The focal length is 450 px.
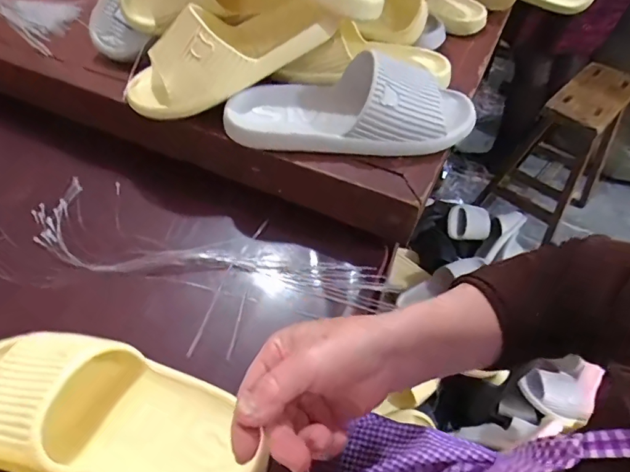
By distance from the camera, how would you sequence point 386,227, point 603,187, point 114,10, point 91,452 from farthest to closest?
point 603,187
point 114,10
point 386,227
point 91,452

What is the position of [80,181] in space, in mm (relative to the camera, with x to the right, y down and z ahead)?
(-283, -66, 546)

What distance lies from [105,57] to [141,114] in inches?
5.14

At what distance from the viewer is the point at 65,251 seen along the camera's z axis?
0.480m

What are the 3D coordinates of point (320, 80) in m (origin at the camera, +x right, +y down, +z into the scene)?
(0.007, -0.190, 0.554)

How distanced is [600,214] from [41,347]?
5.874ft

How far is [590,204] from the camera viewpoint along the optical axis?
65.51 inches

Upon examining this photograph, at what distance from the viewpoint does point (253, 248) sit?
490 millimetres

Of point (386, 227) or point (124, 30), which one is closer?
point (386, 227)

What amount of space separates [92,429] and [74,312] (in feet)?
0.452

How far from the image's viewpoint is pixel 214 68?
47.5 centimetres

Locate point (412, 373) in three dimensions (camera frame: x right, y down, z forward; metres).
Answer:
(0.067, 0.094, 0.312)

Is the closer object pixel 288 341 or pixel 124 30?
pixel 288 341

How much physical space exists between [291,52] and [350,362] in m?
0.353

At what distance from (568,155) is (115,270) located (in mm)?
1598

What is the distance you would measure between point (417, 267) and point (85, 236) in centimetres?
99.3

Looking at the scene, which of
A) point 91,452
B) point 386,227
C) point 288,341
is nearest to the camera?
point 288,341

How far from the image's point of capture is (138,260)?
1.566 feet

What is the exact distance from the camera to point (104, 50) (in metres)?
0.559

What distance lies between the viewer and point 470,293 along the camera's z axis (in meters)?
0.350

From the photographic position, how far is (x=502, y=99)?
2056mm

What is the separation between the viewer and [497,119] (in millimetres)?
2171
